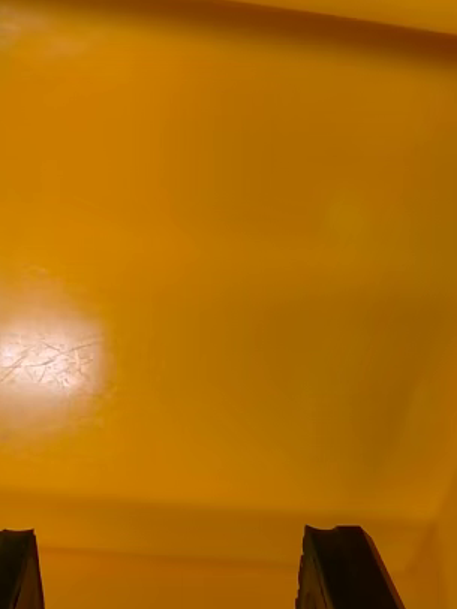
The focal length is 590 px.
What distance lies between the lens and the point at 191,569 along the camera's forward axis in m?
0.313

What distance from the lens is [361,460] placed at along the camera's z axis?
28.6cm

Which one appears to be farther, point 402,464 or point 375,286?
point 402,464

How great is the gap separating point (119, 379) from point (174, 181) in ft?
0.299

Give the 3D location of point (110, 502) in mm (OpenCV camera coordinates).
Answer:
(-58, 96, 288)

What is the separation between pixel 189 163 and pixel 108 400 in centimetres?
11.1

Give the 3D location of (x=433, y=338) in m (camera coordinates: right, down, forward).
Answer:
(0.084, 0.014, 0.252)

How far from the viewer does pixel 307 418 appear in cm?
27.0

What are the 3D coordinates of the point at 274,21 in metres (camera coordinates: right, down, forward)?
(0.015, -0.089, 0.181)

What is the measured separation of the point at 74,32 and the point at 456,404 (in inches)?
8.64

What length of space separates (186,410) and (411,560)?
0.159 m

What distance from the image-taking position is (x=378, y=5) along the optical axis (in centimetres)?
12.2

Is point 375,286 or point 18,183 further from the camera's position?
point 375,286

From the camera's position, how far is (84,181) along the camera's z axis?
0.202 metres

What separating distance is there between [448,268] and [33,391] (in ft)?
0.579

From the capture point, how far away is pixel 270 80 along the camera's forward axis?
190mm

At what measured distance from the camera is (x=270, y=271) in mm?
228

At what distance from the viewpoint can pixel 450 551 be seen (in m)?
0.303

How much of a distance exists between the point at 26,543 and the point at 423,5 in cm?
13.1

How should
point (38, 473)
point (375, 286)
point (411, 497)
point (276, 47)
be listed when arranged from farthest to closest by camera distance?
point (411, 497) > point (38, 473) > point (375, 286) > point (276, 47)

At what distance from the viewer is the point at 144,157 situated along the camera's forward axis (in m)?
0.200

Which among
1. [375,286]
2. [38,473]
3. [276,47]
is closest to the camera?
[276,47]

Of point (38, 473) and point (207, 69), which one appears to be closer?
point (207, 69)
